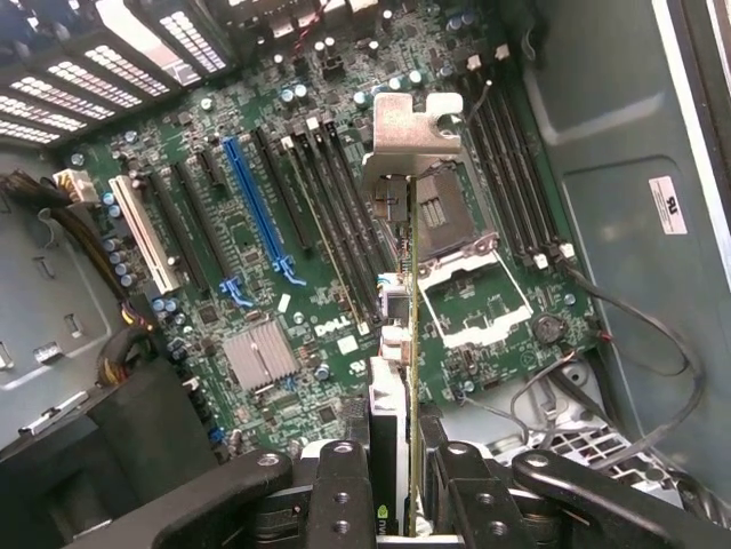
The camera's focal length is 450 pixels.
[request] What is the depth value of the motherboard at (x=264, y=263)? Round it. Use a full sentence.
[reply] From the look of it, the motherboard at (x=264, y=263) is 33 centimetres from the camera.
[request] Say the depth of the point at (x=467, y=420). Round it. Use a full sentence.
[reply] The point at (x=467, y=420) sits 37 centimetres from the camera.
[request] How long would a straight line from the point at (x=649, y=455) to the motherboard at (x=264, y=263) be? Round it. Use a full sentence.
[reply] The point at (x=649, y=455) and the motherboard at (x=264, y=263) sit about 33 centimetres from each other.
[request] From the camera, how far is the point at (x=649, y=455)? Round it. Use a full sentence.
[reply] The camera is separated from the point at (x=649, y=455) by 34 centimetres.
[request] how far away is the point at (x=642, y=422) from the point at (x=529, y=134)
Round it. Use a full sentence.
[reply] From the point at (x=529, y=134) to the point at (x=642, y=422) it is 24 centimetres.
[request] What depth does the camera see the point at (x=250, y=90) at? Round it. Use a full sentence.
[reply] The point at (x=250, y=90) is at a depth of 31 centimetres.
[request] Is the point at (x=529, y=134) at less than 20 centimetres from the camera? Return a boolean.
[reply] False
